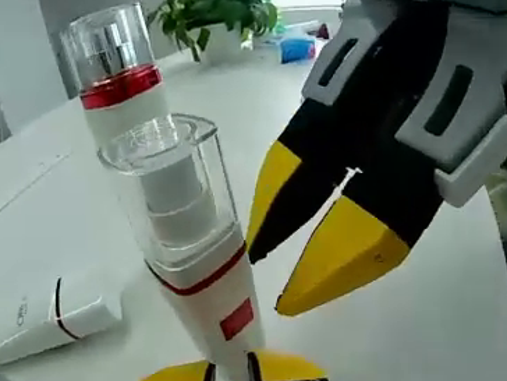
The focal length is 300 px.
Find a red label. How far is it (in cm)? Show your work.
Location: (231, 325)
Edges: (223, 332), (251, 307)
Span in pixels = sqrt((251 - 223)^2 + (332 - 307)^2) = 38 px
Real span ≈ 1.3 cm
Distance = focal length * real span / span in pixels = 300 * 1.3 / 38 = 10.3 cm
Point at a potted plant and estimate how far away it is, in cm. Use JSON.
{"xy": [226, 7], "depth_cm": 67.2}
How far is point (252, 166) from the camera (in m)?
0.29
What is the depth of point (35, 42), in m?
2.00
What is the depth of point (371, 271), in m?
0.08
